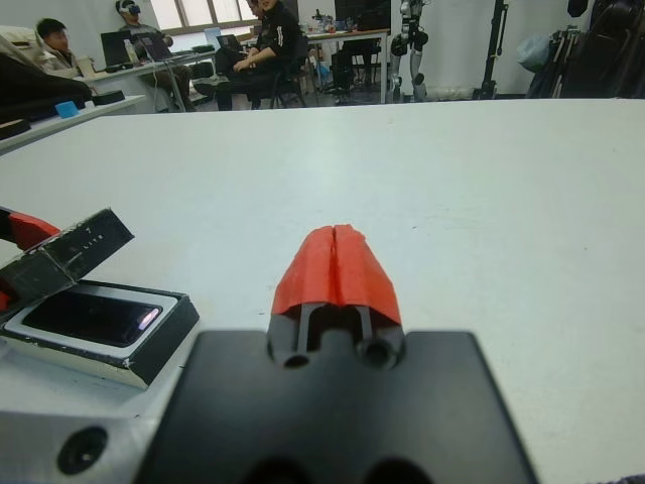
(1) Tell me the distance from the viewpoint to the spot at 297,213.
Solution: 29.9 cm
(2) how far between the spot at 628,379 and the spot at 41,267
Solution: 30.9 cm
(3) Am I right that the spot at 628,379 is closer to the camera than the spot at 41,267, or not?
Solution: Yes
